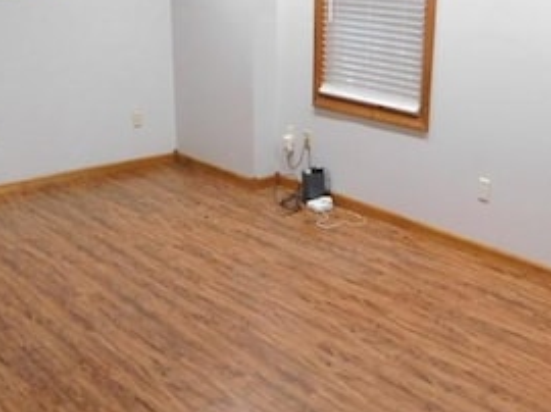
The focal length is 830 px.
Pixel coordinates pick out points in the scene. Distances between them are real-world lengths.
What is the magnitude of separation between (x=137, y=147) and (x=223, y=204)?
1184 millimetres

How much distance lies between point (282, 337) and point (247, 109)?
2.46 metres

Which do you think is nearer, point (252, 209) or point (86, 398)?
point (86, 398)

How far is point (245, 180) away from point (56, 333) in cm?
249

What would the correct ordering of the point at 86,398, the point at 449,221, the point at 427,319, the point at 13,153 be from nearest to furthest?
the point at 86,398
the point at 427,319
the point at 449,221
the point at 13,153

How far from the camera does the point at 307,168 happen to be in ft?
18.9

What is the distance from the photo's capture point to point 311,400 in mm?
3194

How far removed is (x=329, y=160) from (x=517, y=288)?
173 centimetres

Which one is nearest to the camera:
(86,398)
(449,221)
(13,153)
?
(86,398)

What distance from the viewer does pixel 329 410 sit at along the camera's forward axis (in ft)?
10.2

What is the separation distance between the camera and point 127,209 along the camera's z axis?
553 centimetres

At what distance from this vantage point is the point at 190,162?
6.52 m

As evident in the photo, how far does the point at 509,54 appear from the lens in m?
4.32

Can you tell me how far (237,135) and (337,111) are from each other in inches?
34.4

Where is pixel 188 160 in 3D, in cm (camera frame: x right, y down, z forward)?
(-69, -36, 654)

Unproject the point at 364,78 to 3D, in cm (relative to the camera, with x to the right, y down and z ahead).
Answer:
(54, -78, 522)

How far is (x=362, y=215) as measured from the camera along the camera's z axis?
17.6 ft

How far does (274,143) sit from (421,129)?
1.37m

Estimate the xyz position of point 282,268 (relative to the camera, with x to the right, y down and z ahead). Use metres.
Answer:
(0.04, 0.35, 4.53)

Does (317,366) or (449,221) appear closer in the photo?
(317,366)

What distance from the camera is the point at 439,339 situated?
3714 millimetres

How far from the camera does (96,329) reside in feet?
12.4
